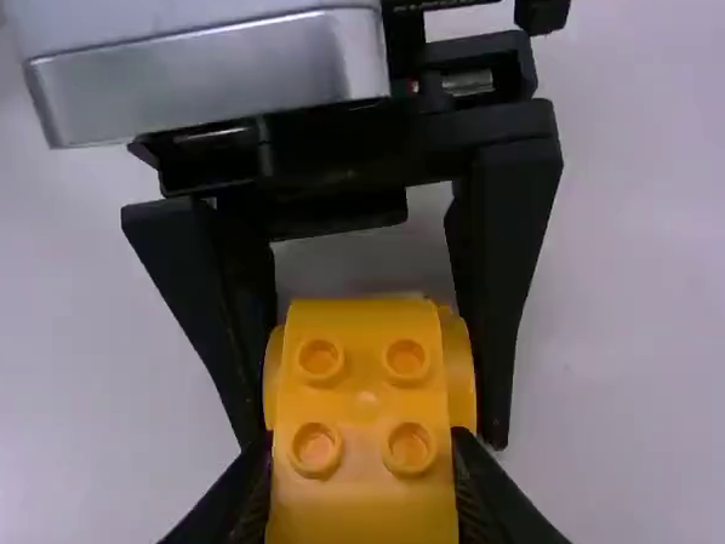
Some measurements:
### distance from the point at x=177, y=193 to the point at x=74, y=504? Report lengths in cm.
10.2

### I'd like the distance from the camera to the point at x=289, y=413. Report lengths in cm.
8.6

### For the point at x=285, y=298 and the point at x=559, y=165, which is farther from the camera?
point at x=285, y=298

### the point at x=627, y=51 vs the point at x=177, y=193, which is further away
point at x=627, y=51

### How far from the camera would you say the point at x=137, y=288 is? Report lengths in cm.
18.0

